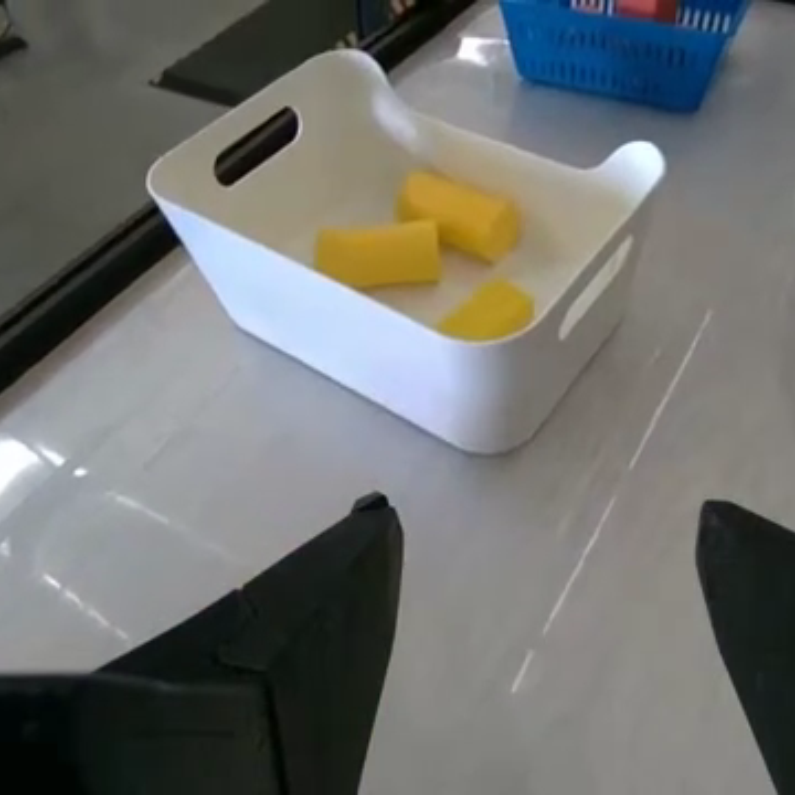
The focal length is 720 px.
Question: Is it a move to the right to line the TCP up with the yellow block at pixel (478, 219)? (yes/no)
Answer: No.

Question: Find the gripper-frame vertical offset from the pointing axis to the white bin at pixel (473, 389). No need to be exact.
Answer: Down by 0.03 m.

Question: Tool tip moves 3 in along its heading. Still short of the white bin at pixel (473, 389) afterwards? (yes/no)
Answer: Yes.

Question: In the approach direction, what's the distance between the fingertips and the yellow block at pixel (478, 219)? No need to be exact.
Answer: 0.27 m.

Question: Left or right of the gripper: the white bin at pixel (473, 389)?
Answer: Left.

